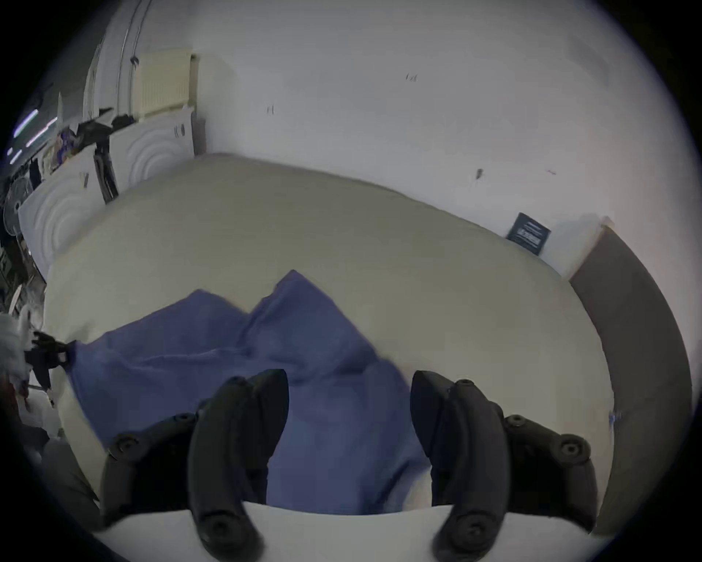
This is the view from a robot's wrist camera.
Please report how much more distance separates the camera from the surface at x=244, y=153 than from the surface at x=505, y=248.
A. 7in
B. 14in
B. 14in
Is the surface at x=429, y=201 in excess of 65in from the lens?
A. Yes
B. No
B. No
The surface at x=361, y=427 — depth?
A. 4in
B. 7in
B. 7in
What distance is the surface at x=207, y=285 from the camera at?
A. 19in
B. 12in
B. 12in
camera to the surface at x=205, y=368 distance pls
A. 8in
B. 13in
A. 8in
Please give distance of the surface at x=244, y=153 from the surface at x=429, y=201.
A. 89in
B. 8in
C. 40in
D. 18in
C. 40in
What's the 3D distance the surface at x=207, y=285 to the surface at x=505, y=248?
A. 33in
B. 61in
A. 33in
